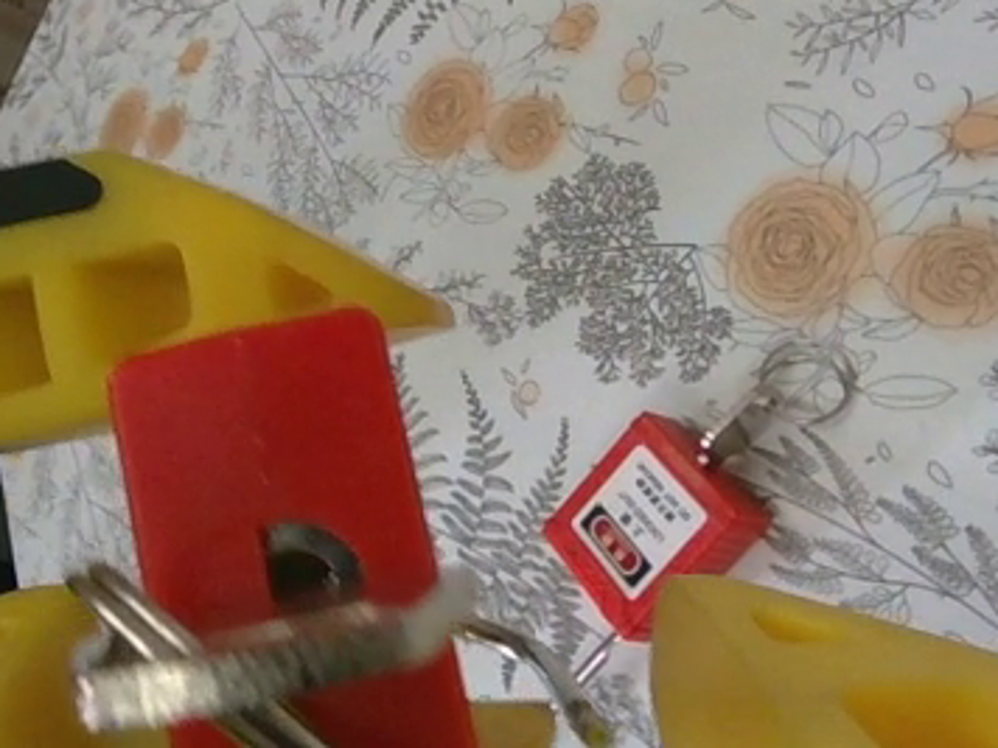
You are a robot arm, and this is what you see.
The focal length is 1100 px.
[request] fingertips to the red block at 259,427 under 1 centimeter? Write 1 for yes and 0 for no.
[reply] 0
